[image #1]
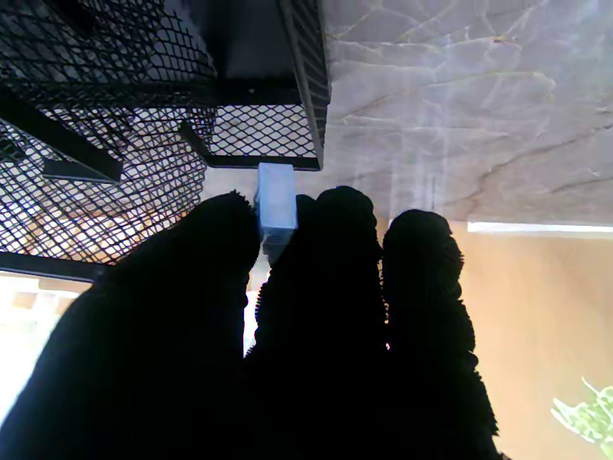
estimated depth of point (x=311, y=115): 4.2 inches
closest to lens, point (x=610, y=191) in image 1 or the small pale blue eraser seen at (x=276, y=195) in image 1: The small pale blue eraser seen at (x=276, y=195) in image 1
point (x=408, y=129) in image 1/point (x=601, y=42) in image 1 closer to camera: Point (x=601, y=42) in image 1
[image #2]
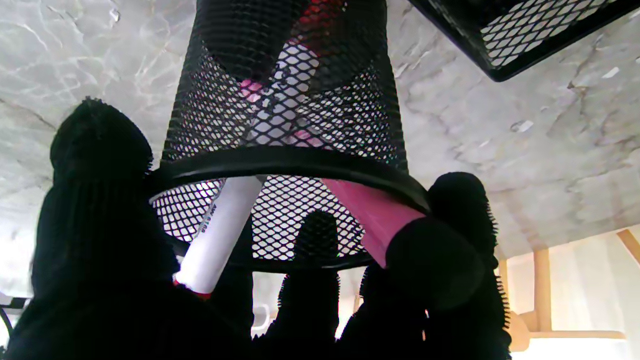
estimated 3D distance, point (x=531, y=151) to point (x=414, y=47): 5.4 inches
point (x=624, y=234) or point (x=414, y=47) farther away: Point (x=624, y=234)
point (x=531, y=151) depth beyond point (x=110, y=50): 3.4 inches
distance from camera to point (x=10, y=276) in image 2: 22.6 inches
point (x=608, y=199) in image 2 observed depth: 12.6 inches
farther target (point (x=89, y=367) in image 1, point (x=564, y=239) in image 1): Point (x=564, y=239) in image 1
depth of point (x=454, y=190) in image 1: 10.5 inches
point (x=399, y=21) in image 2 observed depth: 6.0 inches
